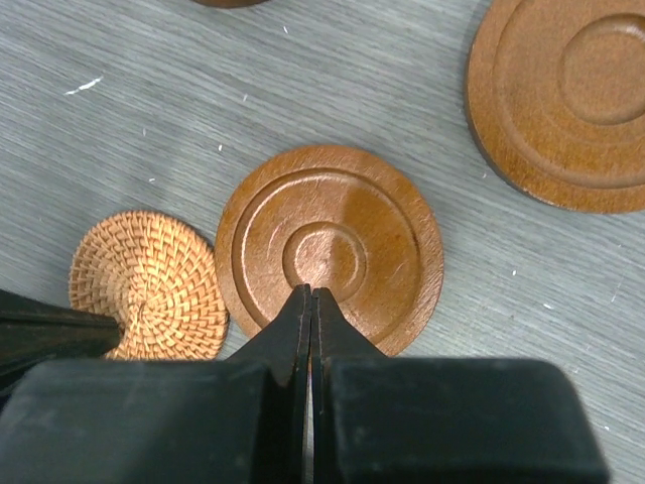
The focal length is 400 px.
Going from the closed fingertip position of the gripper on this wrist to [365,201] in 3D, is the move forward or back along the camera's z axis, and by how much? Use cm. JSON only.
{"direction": "forward", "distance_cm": 2.9}

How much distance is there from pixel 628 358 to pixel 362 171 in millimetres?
146

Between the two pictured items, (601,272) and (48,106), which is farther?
(48,106)

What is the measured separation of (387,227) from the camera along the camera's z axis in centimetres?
17.8

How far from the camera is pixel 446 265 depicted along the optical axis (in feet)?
0.607

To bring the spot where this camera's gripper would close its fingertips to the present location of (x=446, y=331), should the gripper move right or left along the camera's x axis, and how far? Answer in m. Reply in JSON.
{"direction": "right", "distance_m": 0.065}

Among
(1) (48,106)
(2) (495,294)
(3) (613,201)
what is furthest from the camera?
(1) (48,106)

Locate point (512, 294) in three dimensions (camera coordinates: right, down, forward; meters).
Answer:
(0.090, 0.022, 0.181)

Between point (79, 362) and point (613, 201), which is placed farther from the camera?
point (613, 201)

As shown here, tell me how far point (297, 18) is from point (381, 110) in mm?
57

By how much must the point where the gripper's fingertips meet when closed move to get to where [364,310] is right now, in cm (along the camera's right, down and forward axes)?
(2.5, 1.2, 3.9)

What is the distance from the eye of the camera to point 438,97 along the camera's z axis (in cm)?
17.3

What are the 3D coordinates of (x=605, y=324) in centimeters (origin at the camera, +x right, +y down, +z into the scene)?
(12.9, 3.5, 17.5)

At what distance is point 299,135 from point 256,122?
23 mm

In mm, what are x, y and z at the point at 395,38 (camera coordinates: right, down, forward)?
(35, -91, 173)

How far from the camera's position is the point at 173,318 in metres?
0.214

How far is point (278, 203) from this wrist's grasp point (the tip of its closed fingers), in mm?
56

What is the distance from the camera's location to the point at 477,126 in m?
0.162

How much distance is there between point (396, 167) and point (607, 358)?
0.129m

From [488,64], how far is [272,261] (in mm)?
127

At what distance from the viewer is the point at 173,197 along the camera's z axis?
0.207 metres

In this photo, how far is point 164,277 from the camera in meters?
0.211

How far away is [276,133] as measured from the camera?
0.191 m

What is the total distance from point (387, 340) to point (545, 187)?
0.311 ft

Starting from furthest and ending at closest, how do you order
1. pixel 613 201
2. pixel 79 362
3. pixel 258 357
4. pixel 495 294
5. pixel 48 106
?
pixel 48 106, pixel 495 294, pixel 613 201, pixel 258 357, pixel 79 362

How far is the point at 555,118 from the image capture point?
0.157 m
